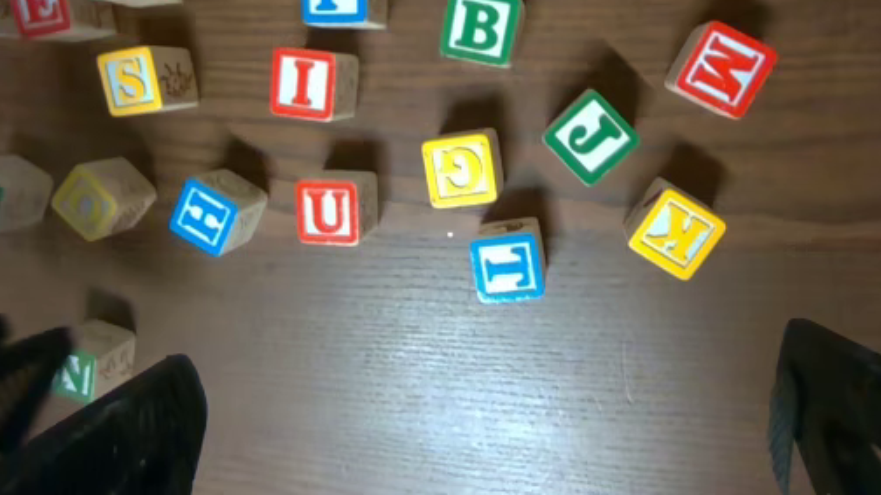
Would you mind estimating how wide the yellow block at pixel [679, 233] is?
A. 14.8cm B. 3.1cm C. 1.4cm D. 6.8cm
B
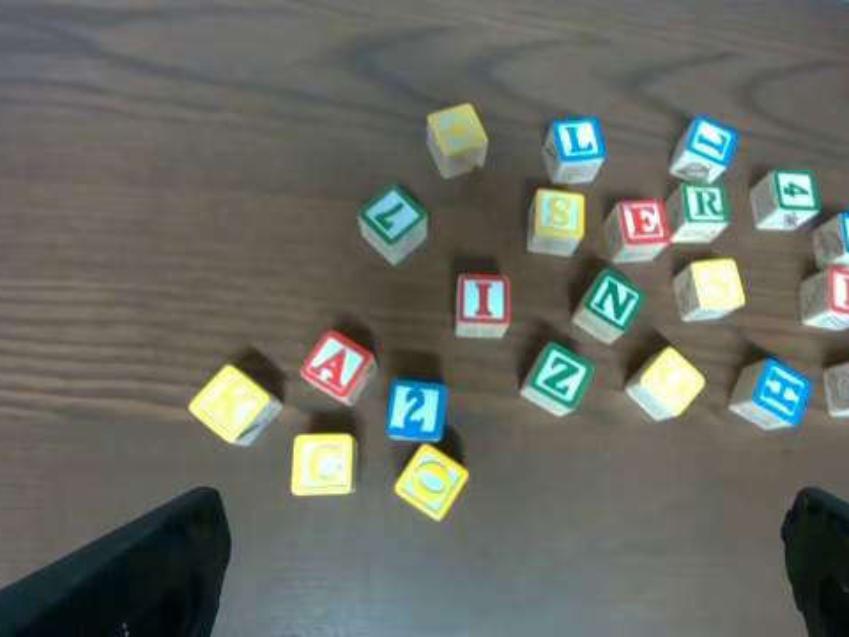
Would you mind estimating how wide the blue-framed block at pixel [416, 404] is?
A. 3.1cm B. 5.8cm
A
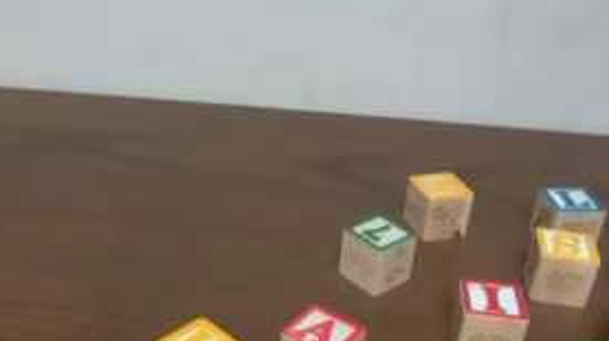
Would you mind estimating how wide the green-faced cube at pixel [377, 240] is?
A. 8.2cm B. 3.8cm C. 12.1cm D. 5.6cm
B
